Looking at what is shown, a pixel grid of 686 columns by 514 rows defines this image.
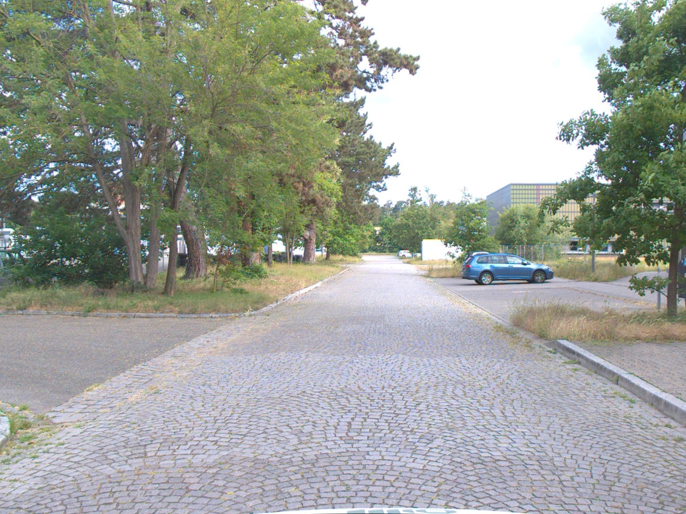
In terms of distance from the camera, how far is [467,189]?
4555 centimetres

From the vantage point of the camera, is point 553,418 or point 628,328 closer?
point 553,418

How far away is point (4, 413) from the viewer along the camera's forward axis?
712 cm

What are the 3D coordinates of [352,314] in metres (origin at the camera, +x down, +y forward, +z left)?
(1.38, 17.40, -0.23)

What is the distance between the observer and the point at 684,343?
1083cm

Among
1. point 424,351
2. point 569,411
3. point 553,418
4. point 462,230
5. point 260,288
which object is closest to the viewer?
point 553,418

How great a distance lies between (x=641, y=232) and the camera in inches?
541

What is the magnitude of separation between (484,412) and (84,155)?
49.2ft

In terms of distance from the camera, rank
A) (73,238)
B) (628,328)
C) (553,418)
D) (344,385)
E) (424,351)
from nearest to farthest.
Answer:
(553,418) → (344,385) → (424,351) → (628,328) → (73,238)

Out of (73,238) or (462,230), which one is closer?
(73,238)

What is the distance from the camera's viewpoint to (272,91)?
14.2 m

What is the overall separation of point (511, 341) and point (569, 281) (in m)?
23.7

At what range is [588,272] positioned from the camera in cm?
3603

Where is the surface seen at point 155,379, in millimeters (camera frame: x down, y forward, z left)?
(1514, 9048, 2417)

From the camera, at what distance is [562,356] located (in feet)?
35.5

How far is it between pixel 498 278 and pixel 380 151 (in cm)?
2318

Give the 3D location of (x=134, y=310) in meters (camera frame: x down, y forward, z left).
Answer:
(1.22, 16.68, 4.97)

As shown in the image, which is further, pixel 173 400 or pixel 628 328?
pixel 628 328

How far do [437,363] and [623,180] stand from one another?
678 centimetres

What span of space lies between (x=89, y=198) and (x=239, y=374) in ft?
50.5

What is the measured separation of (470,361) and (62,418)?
5415 mm

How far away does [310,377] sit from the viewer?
8597 millimetres

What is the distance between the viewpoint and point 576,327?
39.1ft
